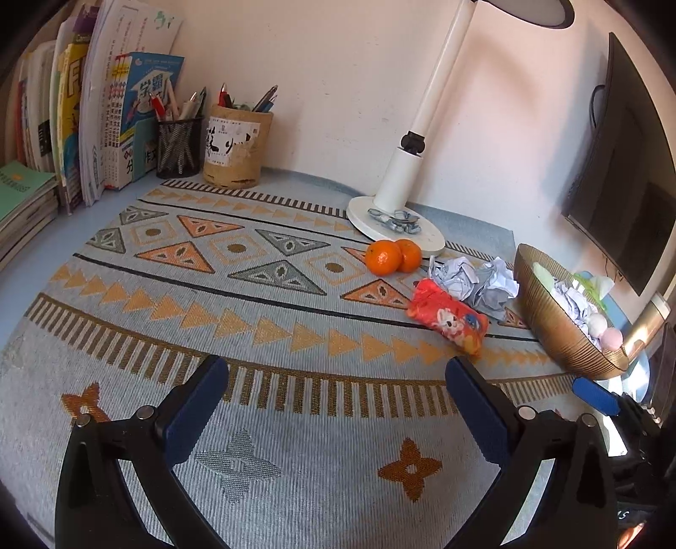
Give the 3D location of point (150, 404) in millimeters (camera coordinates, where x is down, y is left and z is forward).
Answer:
(71, 107, 110)

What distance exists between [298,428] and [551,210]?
69.7 centimetres

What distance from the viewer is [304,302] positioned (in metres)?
0.216

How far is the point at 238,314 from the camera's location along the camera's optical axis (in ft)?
0.605

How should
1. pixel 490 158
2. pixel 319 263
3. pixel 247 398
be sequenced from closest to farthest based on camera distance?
pixel 247 398 < pixel 319 263 < pixel 490 158

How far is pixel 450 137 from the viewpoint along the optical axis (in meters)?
0.385

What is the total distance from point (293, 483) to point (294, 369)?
76mm

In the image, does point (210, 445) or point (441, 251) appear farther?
point (441, 251)

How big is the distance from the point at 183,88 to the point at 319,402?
511 mm

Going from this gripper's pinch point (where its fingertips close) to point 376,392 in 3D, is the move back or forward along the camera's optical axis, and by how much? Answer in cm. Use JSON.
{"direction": "forward", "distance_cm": 3.5}

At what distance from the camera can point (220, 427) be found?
11.8cm

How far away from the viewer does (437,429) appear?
0.151 metres

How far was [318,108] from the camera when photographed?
1.179 feet

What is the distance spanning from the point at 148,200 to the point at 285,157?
242mm

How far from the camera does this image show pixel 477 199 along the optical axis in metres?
0.460

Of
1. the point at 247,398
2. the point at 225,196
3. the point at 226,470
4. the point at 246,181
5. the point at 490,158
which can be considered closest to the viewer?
the point at 226,470

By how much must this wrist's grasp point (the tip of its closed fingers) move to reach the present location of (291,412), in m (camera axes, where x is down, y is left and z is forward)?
(0.043, 0.026, 0.009)

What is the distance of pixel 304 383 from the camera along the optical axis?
158mm

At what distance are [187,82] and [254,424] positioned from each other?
50.7cm

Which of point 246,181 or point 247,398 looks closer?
point 247,398

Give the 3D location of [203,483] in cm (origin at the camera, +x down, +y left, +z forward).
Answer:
(10.3, 6.7, 8.9)

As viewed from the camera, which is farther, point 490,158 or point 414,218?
point 490,158

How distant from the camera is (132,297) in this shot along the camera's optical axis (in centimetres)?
15.9

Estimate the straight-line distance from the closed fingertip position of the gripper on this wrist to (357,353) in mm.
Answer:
63

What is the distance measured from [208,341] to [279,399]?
0.062m

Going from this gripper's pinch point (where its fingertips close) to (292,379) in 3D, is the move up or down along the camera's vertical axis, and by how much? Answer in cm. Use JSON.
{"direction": "down", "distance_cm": 2.8}

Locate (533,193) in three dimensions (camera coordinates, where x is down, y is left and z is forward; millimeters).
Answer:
(-202, -452, 439)
